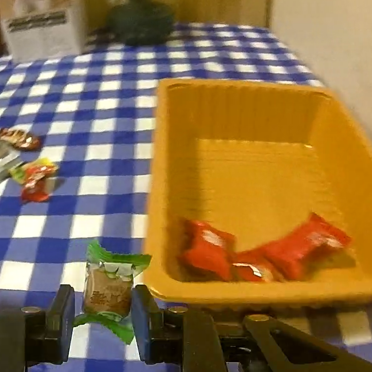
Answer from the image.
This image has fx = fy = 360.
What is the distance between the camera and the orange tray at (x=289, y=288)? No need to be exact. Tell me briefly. Estimated at 209 millimetres.
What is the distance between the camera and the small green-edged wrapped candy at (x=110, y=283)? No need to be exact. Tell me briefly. Estimated at 140 millimetres.
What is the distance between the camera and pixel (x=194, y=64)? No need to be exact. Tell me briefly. Estimated at 590 millimetres.
